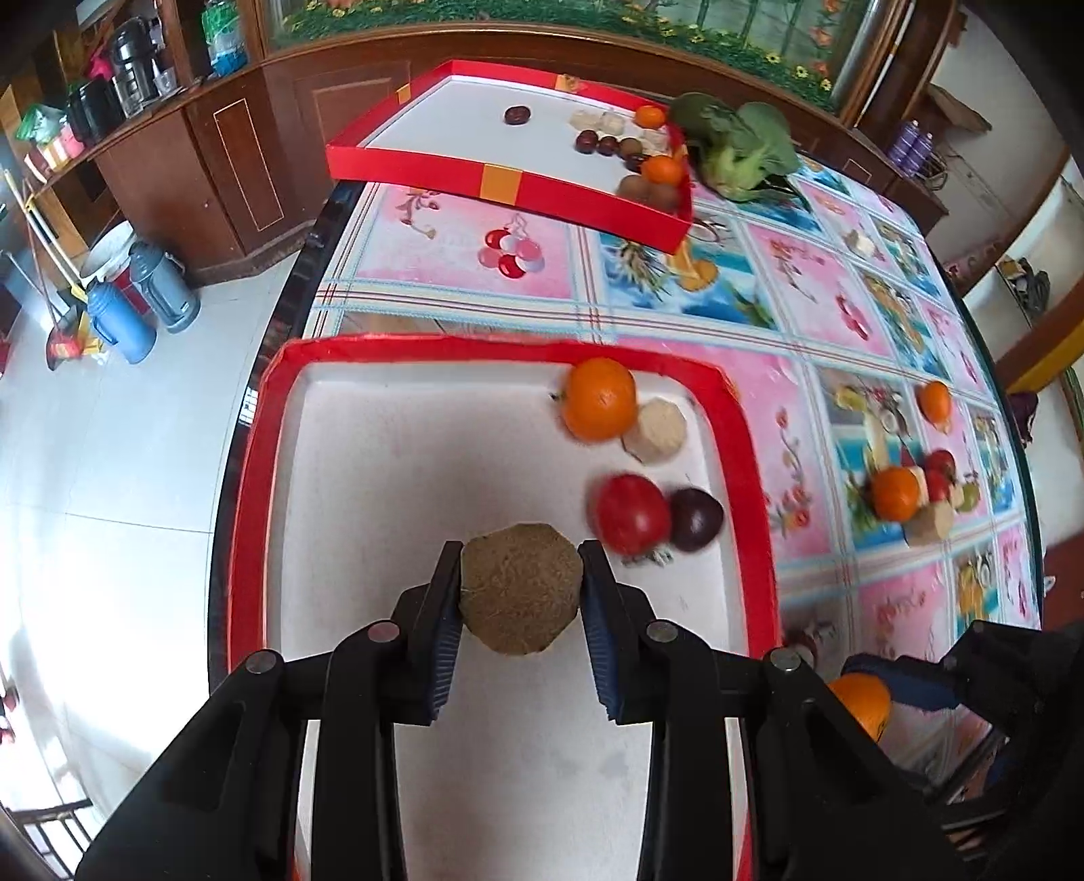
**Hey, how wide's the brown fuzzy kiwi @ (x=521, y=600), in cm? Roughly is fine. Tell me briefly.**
The brown fuzzy kiwi @ (x=521, y=600) is approximately 3 cm in width.

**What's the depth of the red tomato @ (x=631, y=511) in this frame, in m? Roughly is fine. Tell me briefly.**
The depth of the red tomato @ (x=631, y=511) is 0.15 m.

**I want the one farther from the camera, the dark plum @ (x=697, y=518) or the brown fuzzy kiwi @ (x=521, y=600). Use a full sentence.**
Of the dark plum @ (x=697, y=518) and the brown fuzzy kiwi @ (x=521, y=600), the one with the larger depth is the dark plum.

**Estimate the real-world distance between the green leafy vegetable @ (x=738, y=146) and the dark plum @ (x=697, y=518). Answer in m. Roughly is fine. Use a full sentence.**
Taking depth into account, the green leafy vegetable @ (x=738, y=146) and the dark plum @ (x=697, y=518) are 0.32 m apart.

